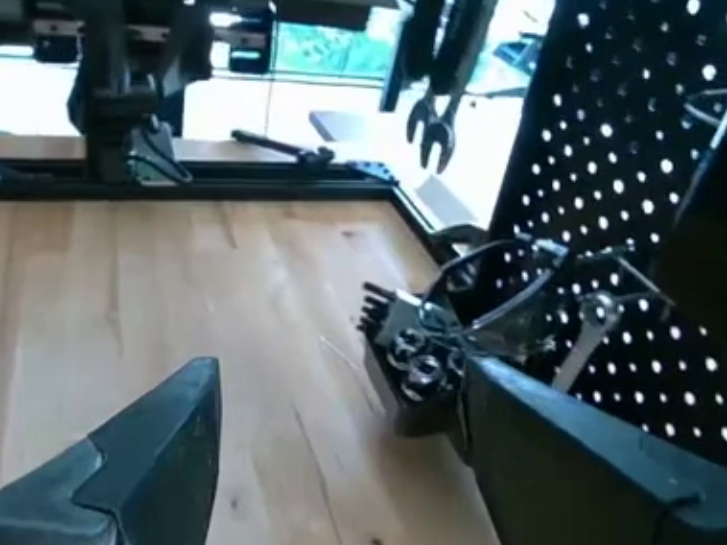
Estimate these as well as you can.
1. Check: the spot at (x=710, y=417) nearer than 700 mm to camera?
Yes.
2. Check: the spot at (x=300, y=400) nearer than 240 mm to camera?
No.
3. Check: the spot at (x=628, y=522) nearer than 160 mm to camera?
Yes.
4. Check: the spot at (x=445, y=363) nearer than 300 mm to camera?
No.
